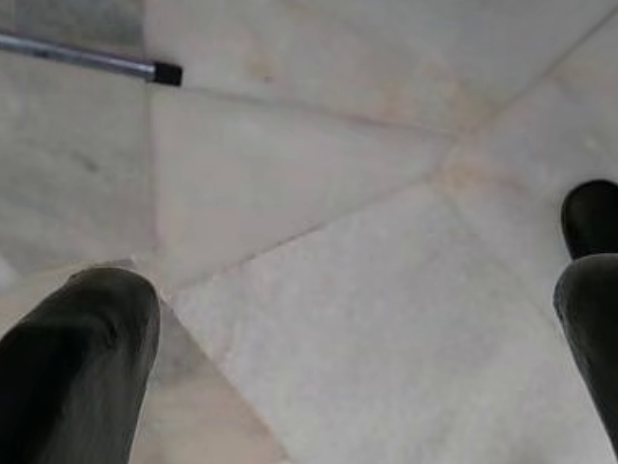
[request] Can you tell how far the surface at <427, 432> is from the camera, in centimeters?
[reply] Roughly 67.7cm
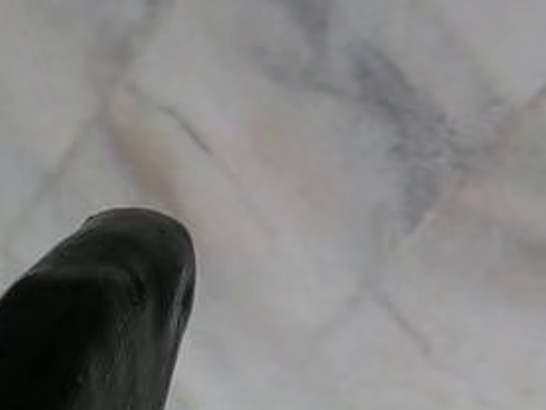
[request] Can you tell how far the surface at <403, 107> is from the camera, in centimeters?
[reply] Roughly 63.0cm
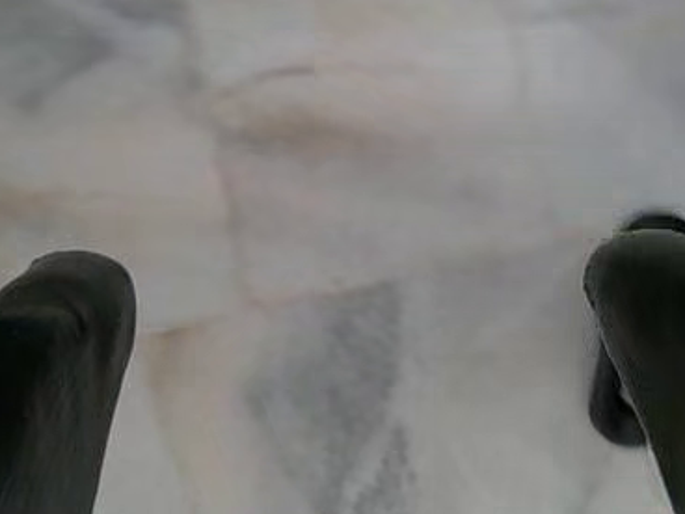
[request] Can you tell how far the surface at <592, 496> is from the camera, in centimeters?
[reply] Roughly 64.3cm
